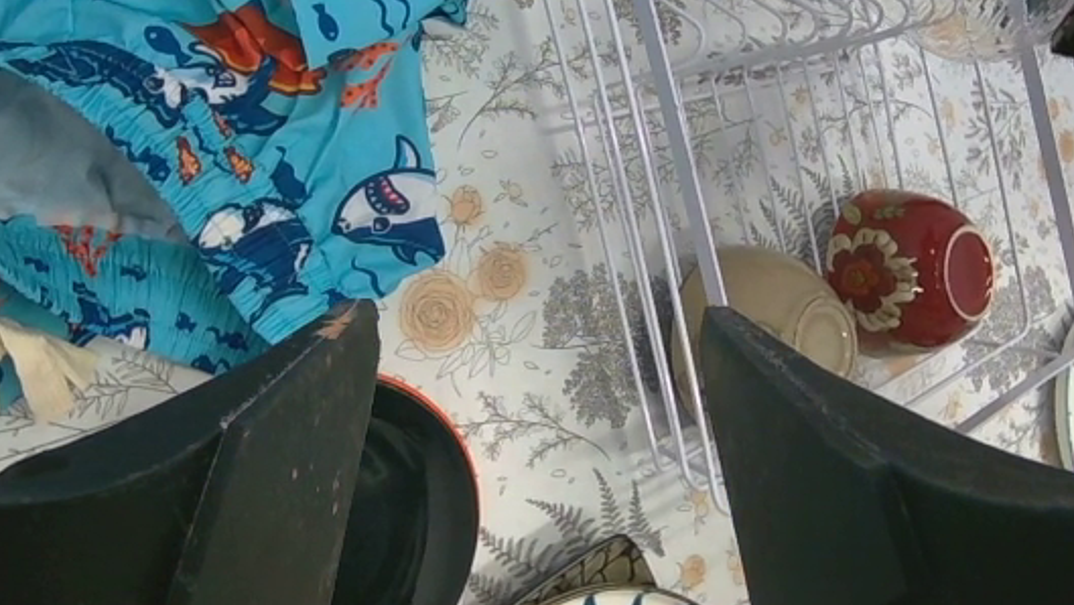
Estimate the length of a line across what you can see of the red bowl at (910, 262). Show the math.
Physical size ≈ 10.0 cm
Opposite edges: (910, 193), (910, 352)
Size in pixels = 352 − 193 = 159 px
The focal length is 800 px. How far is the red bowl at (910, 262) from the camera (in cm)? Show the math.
Depth = focal length × physical size ÷ size in pixels = 800 × 10.0 ÷ 159 = 50.3 cm
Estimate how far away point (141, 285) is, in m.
0.307
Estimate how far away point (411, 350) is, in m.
0.382
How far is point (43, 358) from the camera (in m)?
0.284
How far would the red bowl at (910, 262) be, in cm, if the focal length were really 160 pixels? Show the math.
Depth = focal length × physical size ÷ size in pixels = 160 × 10.0 ÷ 159 = 10.1 cm
